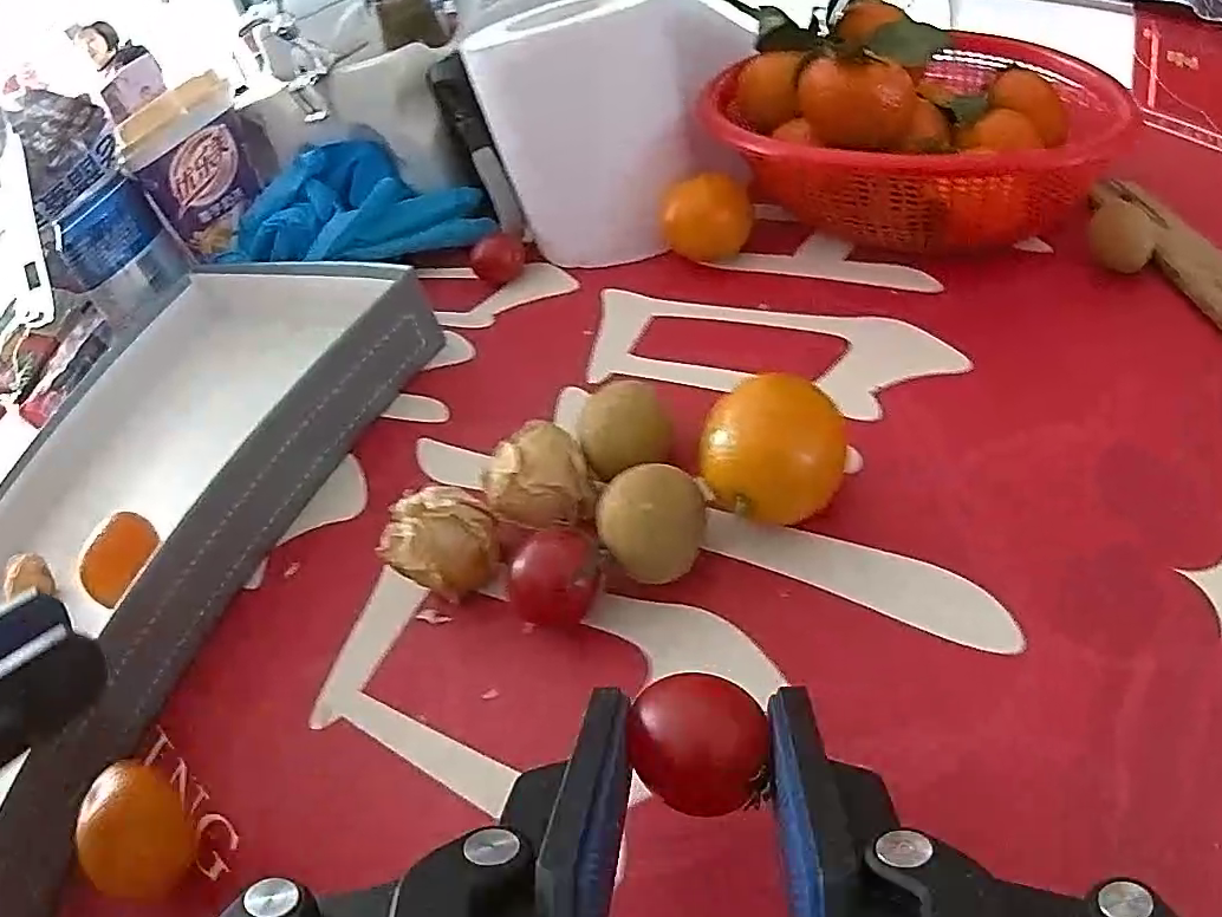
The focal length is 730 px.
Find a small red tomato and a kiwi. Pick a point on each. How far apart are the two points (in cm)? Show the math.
Small red tomato: pixel (695, 729), depth ≈ 10.7 cm
Kiwi: pixel (649, 516), depth ≈ 15.7 cm
Difference across the image ≈ 3.4 cm
Depth difference = 15.7 − 10.7 = 5.0 cm
Total distance = √(difference across the image² + depth difference²) = √(3.4² + 5.0²) = 6.0 cm
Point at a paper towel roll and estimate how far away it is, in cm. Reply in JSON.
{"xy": [590, 84], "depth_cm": 21.2}
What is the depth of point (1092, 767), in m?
0.122
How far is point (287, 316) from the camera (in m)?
0.291
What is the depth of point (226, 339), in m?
0.308
